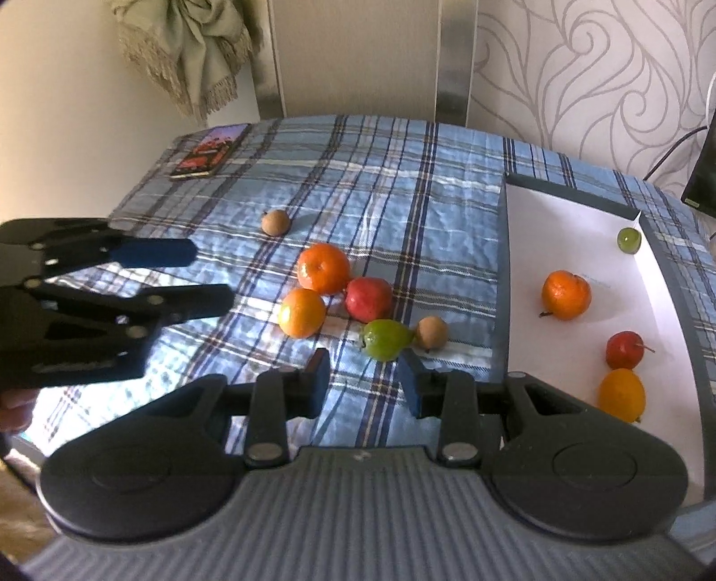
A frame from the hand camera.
**Question:** Tell me which of the point at <558, 93> and the point at <520, 168> sits nearer to the lens.
**Answer:** the point at <520, 168>

**Question:** How far does the point at <551, 93> lie from the point of view of this shot (inches)? Roughly is fine.
**Answer:** 17 in

**Question:** Is the point at <510, 433> at a shallower depth than the point at <84, 183>? Write 1 for yes and 0 for no.
**Answer:** 1

**Question:** Guess how far the point at <250, 344> is from the lens. (Unit: inches) Roughly is fine.
**Answer:** 9 in

**Question:** Estimate the true distance between the point at <551, 93> and the point at <395, 131>. (Unit: inches) Roughly is fine.
**Answer:** 12 in

**Question:** What distance separates the point at <395, 131> from the camera (inches)? Roughly is fine.
**Answer:** 16 in

**Question:** Please estimate how far the point at <250, 344> lies from the point at <520, 168>. (Unit: inches) Roughly is fine.
**Answer:** 15 in

